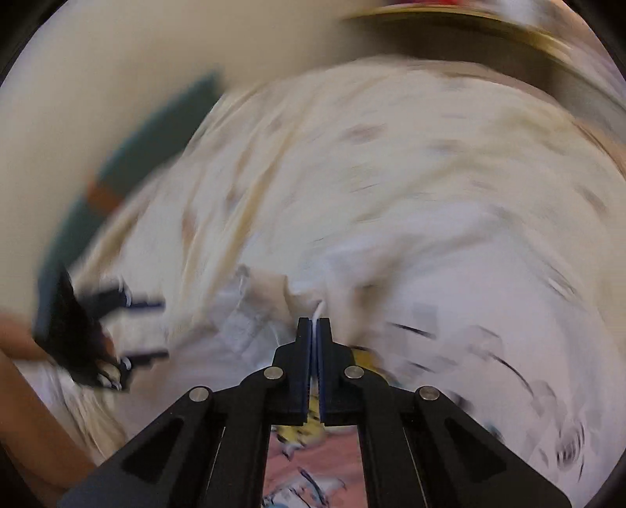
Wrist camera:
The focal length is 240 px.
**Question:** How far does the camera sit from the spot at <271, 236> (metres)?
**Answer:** The spot at <271, 236> sits about 0.317 metres away.

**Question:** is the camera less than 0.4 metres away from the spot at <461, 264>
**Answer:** Yes

